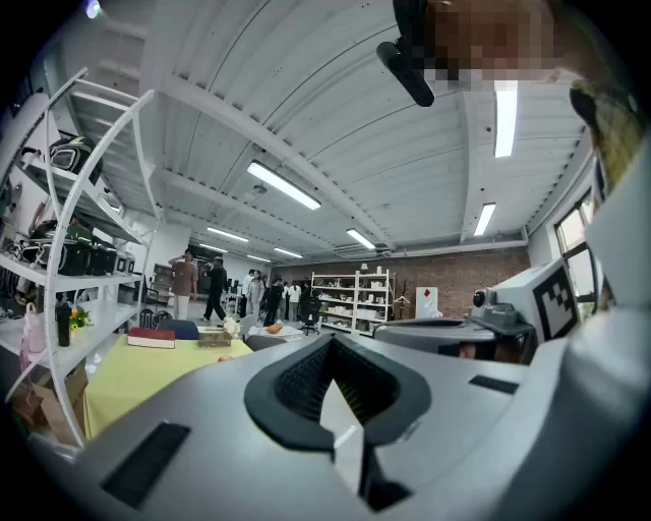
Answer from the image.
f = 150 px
Could you check which is nearer to the camera, the point at (x=237, y=133) or the point at (x=436, y=295)?
point at (x=237, y=133)

Which is farther from the spot the photo was taken from, the point at (x=329, y=148) or the point at (x=196, y=177)?
point at (x=196, y=177)

Compare the point at (x=442, y=274) with the point at (x=438, y=175): which one is closer to the camera?
point at (x=438, y=175)

Depth of the point at (x=248, y=340) from the viewer? (Unit: meters) Just the number.
1.05

